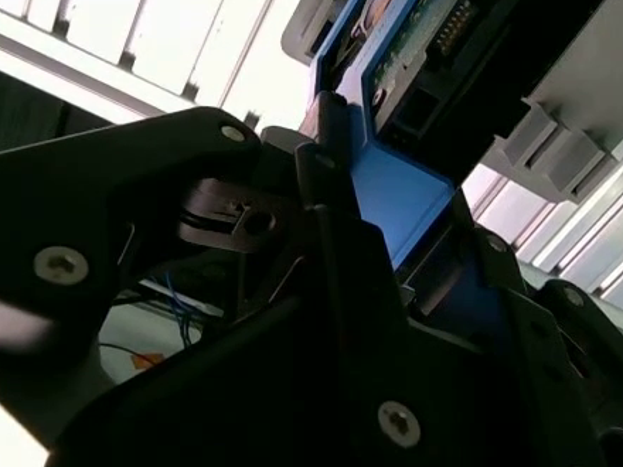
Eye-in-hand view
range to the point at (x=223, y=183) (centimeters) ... 10.7
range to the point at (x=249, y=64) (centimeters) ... 32.3
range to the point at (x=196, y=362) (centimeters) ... 7.0
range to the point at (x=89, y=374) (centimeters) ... 7.3
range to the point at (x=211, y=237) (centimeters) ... 11.1
